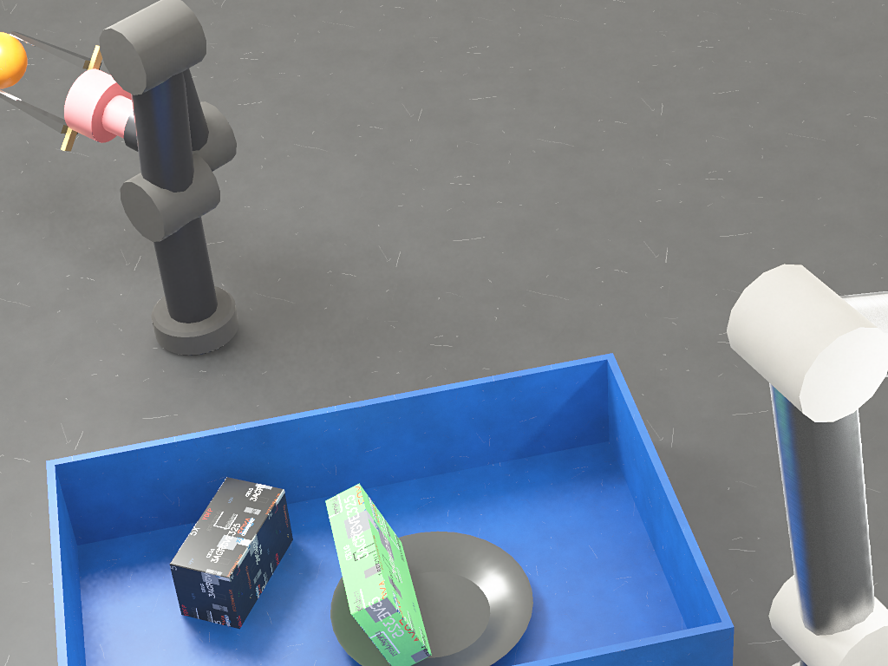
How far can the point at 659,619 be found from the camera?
6.053 ft

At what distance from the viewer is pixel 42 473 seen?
6.830 feet

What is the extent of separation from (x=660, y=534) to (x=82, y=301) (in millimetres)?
837

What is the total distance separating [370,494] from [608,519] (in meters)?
0.257

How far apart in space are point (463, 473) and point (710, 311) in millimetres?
392

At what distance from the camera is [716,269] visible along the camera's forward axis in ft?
7.482

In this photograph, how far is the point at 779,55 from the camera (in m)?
2.653

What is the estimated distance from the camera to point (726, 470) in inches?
78.99

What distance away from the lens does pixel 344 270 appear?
2334 mm

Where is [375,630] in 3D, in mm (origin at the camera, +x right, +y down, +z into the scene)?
(-64, 277, 1746)

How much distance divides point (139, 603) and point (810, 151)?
109.3 cm

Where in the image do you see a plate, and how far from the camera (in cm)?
[452, 601], 187.9 cm

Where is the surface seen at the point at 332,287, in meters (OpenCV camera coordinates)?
(-0.137, -0.056, 2.308)

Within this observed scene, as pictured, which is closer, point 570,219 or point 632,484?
point 632,484

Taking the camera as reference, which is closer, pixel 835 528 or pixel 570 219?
pixel 835 528

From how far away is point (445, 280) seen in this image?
7.555 feet

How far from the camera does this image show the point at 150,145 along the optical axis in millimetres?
2053

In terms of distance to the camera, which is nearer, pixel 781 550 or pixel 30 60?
pixel 781 550
